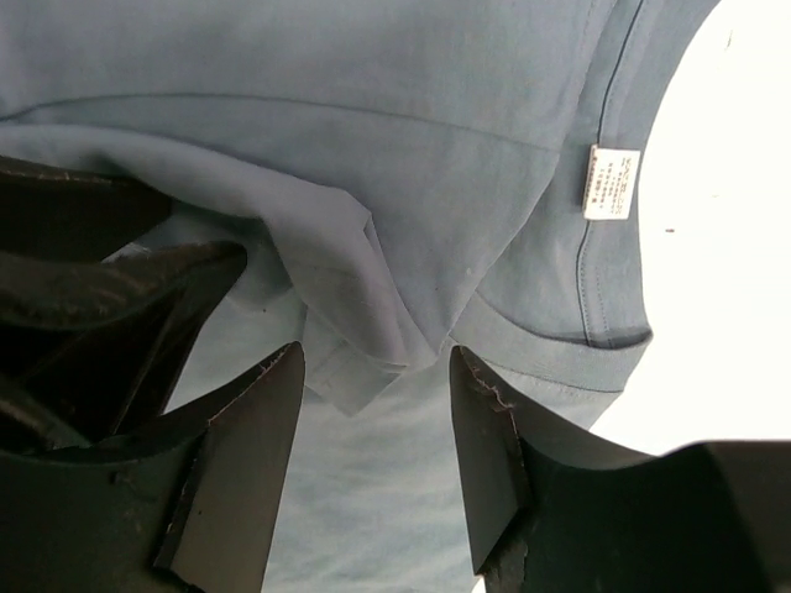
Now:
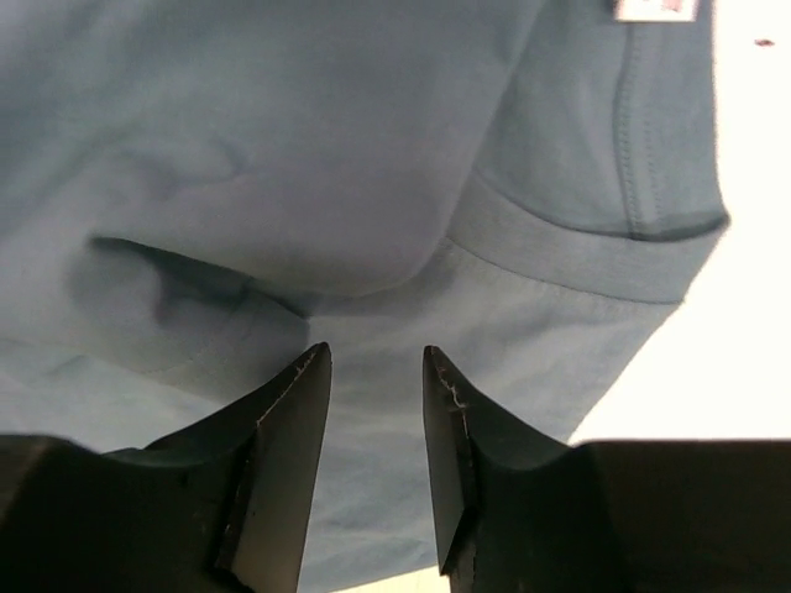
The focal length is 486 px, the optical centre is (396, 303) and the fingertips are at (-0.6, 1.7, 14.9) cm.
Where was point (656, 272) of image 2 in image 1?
[605, 369]
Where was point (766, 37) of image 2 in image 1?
[672, 228]
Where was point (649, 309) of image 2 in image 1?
[599, 396]
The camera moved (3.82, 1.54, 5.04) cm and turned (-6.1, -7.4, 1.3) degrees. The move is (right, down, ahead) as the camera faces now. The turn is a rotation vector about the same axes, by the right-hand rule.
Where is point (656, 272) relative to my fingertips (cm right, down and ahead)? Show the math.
Same point in image 1: (605, 369)
Lens distortion: small
Without the rotation = (605, 369) rotated by (6.1, 7.4, -1.3) degrees = (683, 314)
Disparity in y = 314 − 272 = 42 px
Pixels from centre = 314 − 303 = 11 px
Depth = (focal length × move down − pixels from centre × move ahead) ÷ disparity = (486 × 1.54 − 11 × 5.04) ÷ 42 = (748.44 − 55.44) ÷ 42 = 693 ÷ 42 = 16.5 cm
Right of the camera ≈ 9.0 cm
Down from the camera ≈ -1.1 cm
Offset = (right, down, depth) − fingertips = (9.0, -1.1, 16.5) − (-0.6, 1.7, 14.9) = (9.6, -2.8, 1.6) cm
Between the fingers? no
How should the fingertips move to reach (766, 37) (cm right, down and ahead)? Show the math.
Same point in image 1: (672, 228)
Lens distortion: small
Without the rotation = (672, 228) rotated by (6.1, 7.4, -1.3) degrees = (768, 157)
Disparity in y = 157 − 37 = 120 px
Pixels from centre = 157 − 303 = -146 px
Depth = (focal length × move down − pixels from centre × move ahead) ÷ disparity = (486 × 1.54 − (-146) × 5.04) ÷ 120 = (748.44 − (-735.84)) ÷ 120 = 1484.28 ÷ 120 = 12.4 cm
Right of the camera ≈ 9.6 cm
Down from the camera ≈ -6.9 cm
Offset = (right, down, depth) − fingertips = (9.6, -6.9, 12.4) − (-0.6, 1.7, 14.9) = (10.2, -8.6, -2.5) cm
Between the fingers? no
